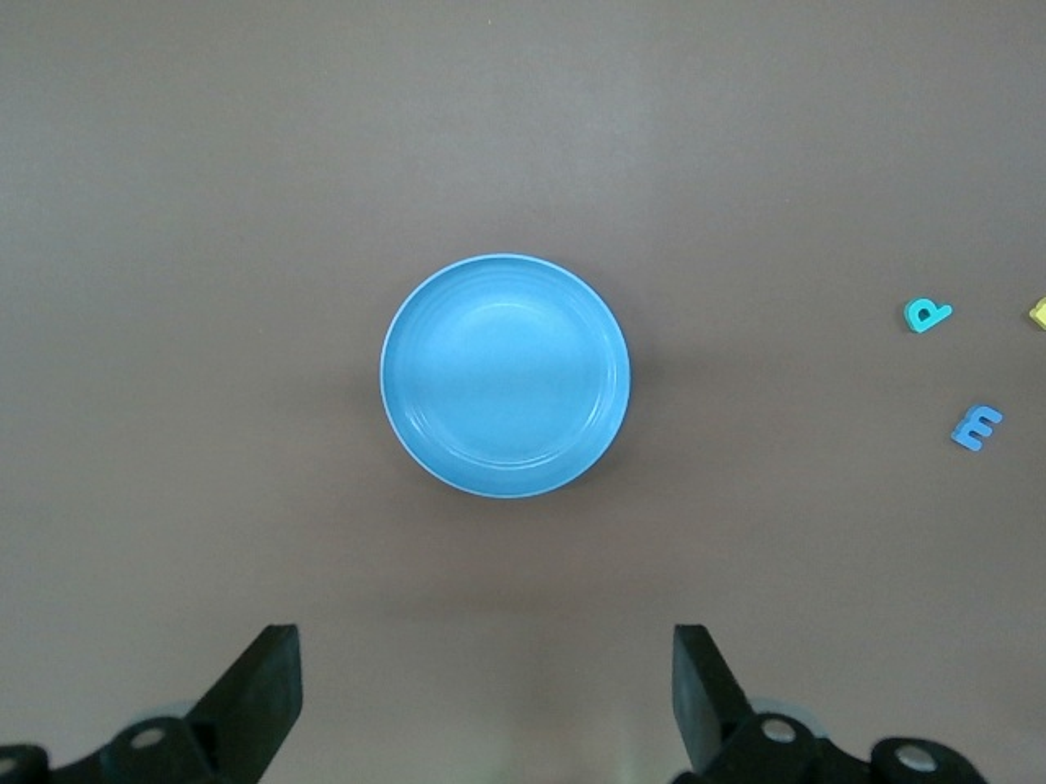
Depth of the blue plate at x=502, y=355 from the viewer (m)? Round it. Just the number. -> 0.51
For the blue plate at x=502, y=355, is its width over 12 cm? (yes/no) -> yes
